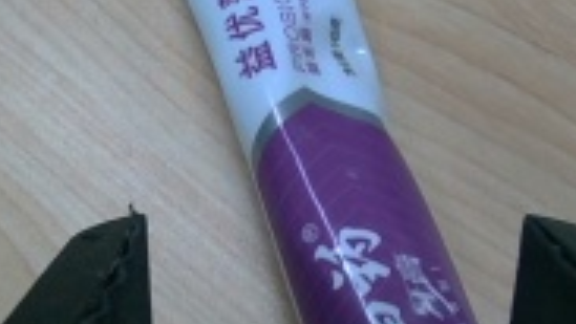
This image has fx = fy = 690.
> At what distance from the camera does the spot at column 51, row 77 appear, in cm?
16.5 cm
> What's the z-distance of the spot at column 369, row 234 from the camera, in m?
0.127 m
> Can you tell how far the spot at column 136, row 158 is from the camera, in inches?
6.2 in
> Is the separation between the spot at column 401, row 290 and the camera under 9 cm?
no
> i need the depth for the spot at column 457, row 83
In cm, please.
16.9 cm
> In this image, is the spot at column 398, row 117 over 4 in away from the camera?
yes
